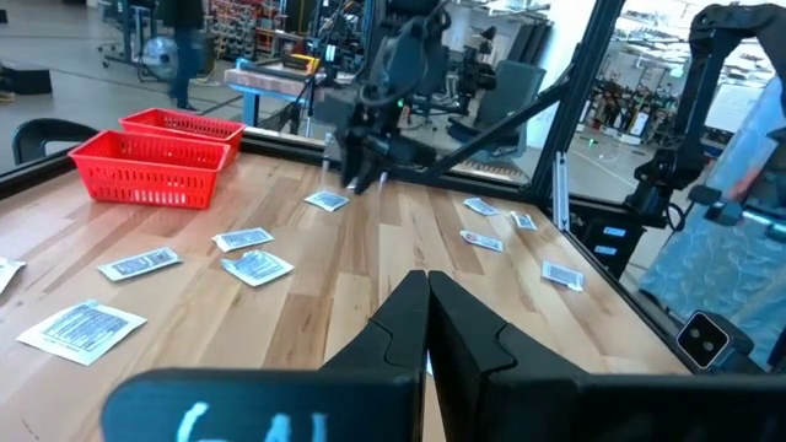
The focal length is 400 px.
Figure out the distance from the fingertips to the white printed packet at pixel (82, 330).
roughly 31.1cm
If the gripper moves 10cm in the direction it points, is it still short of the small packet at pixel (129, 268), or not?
yes
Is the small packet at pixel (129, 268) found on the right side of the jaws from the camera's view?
no
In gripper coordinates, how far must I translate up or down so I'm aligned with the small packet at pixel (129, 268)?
10.7cm down
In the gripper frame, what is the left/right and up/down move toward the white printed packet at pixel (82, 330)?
24.4cm left, then 11.9cm down
